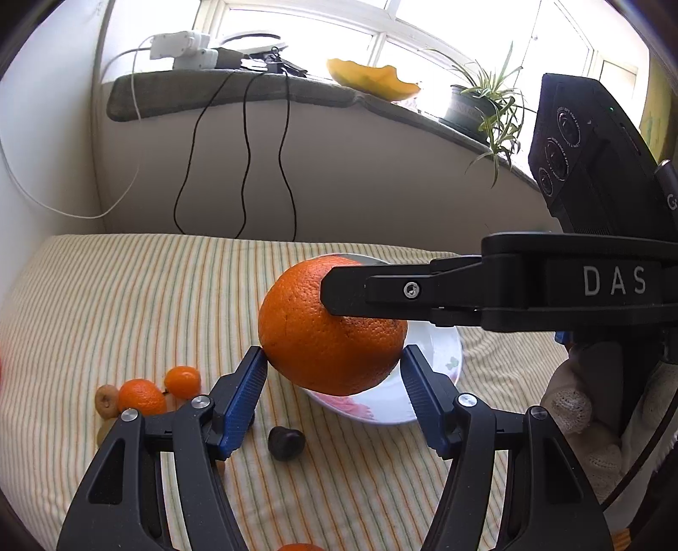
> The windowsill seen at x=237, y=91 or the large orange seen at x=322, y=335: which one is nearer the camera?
The large orange.
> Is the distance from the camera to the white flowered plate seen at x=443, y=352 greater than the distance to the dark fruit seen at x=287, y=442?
yes
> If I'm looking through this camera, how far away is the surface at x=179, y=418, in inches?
2.4in from the camera.
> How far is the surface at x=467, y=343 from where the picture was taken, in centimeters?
26.8cm or so.
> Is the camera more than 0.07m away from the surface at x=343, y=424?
yes
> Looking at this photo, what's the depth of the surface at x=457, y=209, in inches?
Close to 19.8in.
